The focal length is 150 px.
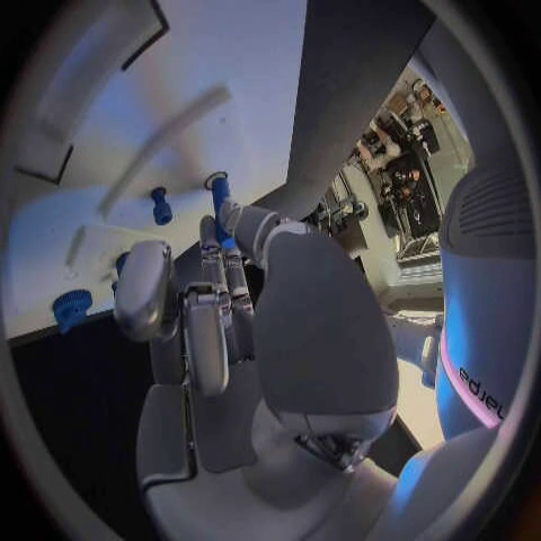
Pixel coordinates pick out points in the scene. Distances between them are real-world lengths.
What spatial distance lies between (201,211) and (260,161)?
0.078 m

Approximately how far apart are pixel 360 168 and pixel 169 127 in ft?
10.614

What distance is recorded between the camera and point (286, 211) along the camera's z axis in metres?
0.380

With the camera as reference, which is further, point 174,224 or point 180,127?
point 174,224

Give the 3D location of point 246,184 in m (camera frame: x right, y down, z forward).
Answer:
(-0.024, -0.078, 0.163)

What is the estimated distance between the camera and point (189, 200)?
12.3 cm

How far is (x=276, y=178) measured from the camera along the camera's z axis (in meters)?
0.194

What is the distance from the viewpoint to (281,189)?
9.64 inches

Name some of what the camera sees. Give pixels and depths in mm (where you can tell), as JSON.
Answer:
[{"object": "shorter blue pin", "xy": [162, 205], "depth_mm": 87}, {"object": "slim blue peg", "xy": [220, 202]}, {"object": "blue toothed wheel", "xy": [72, 308]}]

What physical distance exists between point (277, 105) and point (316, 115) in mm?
55

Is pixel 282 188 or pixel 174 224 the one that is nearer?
pixel 174 224

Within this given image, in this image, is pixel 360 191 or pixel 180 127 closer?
pixel 180 127

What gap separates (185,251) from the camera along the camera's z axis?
238 mm

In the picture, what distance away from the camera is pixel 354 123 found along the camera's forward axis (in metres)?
0.148

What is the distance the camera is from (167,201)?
0.340 ft

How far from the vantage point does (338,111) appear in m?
0.119

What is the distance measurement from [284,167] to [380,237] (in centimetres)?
304.4

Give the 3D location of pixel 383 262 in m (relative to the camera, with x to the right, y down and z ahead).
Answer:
(2.223, -0.118, 2.387)
